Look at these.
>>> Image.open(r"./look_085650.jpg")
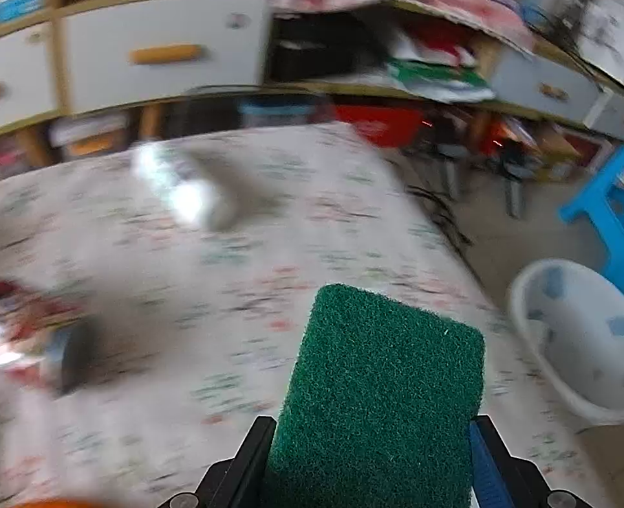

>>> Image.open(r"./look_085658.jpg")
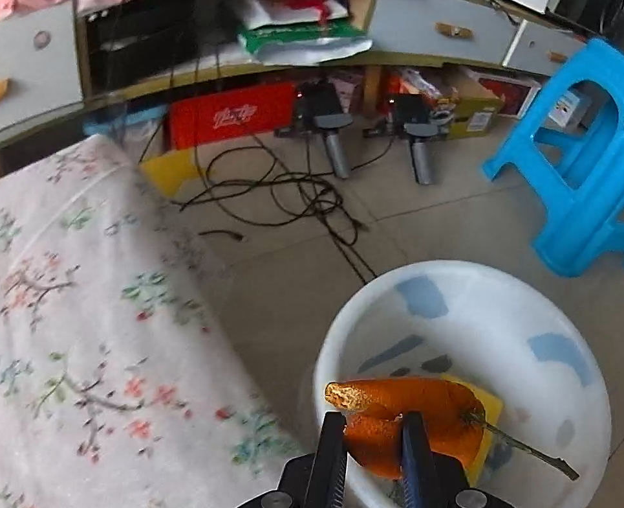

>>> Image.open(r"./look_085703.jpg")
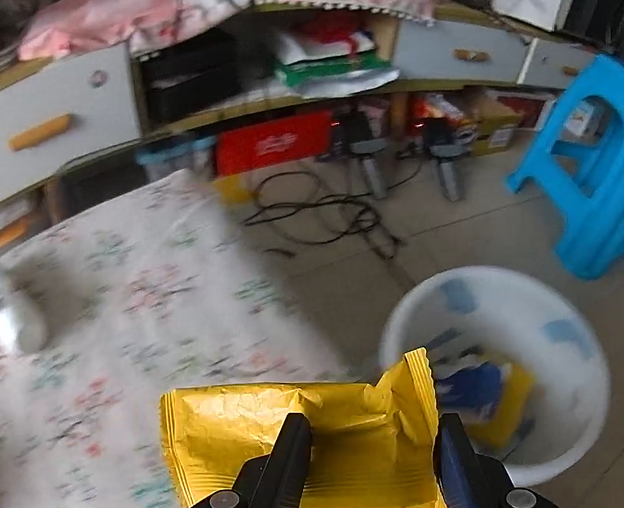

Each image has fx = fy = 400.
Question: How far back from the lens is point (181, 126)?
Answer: 69.6 cm

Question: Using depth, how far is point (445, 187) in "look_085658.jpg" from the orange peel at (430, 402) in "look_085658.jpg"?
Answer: 81.6 cm

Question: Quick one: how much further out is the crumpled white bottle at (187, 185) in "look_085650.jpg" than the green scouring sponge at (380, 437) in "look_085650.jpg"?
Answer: 19.0 cm

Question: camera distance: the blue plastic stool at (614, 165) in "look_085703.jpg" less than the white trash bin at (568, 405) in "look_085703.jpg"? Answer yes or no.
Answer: no

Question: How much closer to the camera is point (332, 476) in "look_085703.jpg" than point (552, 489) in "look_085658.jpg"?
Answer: 7.8 cm

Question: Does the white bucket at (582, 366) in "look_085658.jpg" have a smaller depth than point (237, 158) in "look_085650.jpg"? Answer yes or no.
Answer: yes

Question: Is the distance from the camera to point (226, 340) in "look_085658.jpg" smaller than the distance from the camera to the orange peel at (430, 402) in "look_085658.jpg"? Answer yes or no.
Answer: no

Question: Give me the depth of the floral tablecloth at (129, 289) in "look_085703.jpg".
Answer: 28.6 cm

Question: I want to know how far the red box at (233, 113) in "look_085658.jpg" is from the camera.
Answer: 79.2 cm

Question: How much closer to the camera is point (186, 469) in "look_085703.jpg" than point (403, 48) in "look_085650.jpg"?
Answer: 70.3 cm

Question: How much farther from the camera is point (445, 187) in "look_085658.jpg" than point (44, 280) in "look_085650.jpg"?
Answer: 61.0 cm

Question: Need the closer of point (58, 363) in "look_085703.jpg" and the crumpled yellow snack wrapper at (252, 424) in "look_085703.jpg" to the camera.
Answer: the crumpled yellow snack wrapper at (252, 424) in "look_085703.jpg"

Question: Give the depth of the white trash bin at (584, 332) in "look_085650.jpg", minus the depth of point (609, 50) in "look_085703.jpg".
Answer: -61.8 cm

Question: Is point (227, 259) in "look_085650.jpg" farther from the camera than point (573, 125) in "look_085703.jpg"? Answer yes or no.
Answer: no

